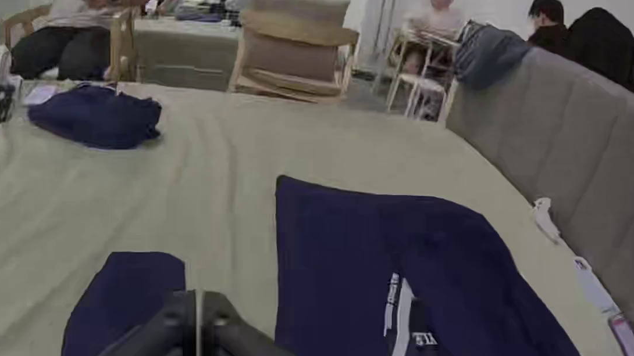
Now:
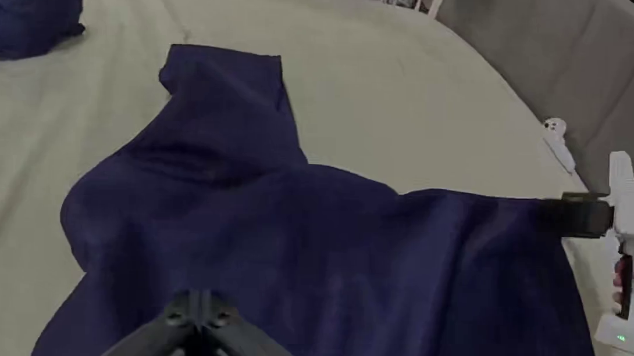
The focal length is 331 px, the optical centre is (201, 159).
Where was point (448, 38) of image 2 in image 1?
[455, 143]
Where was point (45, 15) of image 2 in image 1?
[132, 121]
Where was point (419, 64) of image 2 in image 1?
[418, 169]
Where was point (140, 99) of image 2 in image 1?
[202, 193]
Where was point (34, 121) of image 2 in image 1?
[127, 195]
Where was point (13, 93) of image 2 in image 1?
[110, 174]
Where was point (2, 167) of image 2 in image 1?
[105, 220]
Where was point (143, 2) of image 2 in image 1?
[203, 118]
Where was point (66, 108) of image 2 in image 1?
[150, 189]
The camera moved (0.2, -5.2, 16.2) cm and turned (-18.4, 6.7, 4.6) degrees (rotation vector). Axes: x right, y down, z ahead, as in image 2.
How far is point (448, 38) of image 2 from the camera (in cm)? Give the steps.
Match in image 1: (455, 143)
Lens distortion: too large to triangulate
Depth ≈ 70.4 cm
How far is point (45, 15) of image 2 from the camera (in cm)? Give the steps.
Match in image 1: (132, 121)
Lens distortion: too large to triangulate
Depth ≈ 41.1 cm
